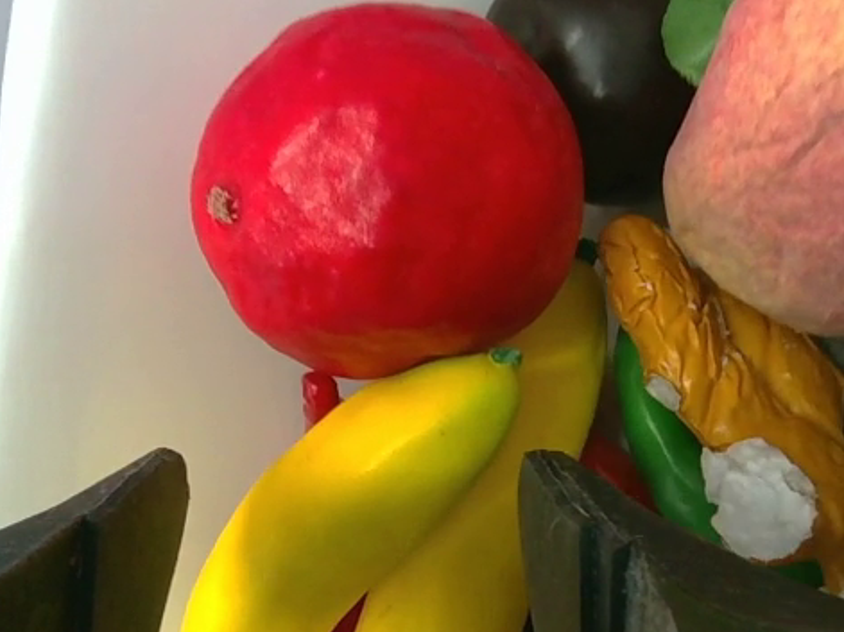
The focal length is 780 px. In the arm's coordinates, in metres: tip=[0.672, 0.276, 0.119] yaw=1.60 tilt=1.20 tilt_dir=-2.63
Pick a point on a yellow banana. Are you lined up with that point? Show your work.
Yellow banana: at (368, 480)
Spot straight below the gripper: (350, 466)
Gap right in the image ≈ 0.003 m
Gap up in the image ≈ -0.002 m
Image right, in the arm's axes = (cos(yaw), sin(yaw)) = (cos(1.60), sin(1.60)) = (-0.029, 1.000)
Image up, in the arm's axes = (-sin(yaw), cos(yaw)) = (-1.000, -0.029)
Move = gap right * image right + gap up * image up = 0.003 * (-0.029, 1.000) + (-0.002) * (-1.000, -0.029) = (0.002, 0.003) m
New position = tip + move = (0.672, 0.276) + (0.002, 0.003) = (0.674, 0.279) m
Length of the move = sqrt(0.002^2 + 0.003^2) = 0.004 m
Lined up (within 0.02 m)? 0.004 < 0.02, so yes
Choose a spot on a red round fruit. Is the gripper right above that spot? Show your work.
Red round fruit: at (389, 163)
Spot straight below the gripper: (350, 466)
Gap right in the image ≈ 0.029 m
Gap up in the image ≈ 0.047 m
Image right, in the arm's axes = (cos(yaw), sin(yaw)) = (cos(1.60), sin(1.60)) = (-0.029, 1.000)
Image up, in the arm's axes = (-sin(yaw), cos(yaw)) = (-1.000, -0.029)
Move = gap right * image right + gap up * image up = 0.029 * (-0.029, 1.000) + 0.047 * (-1.000, -0.029) = (-0.048, 0.028) m
New position = tip + move = (0.672, 0.276) + (-0.048, 0.028) = (0.624, 0.304) m
Length of the move = sqrt((-0.048)^2 + 0.028^2) = 0.056 m
Lined up (within 0.02 m)? 0.056 >= 0.02, so no
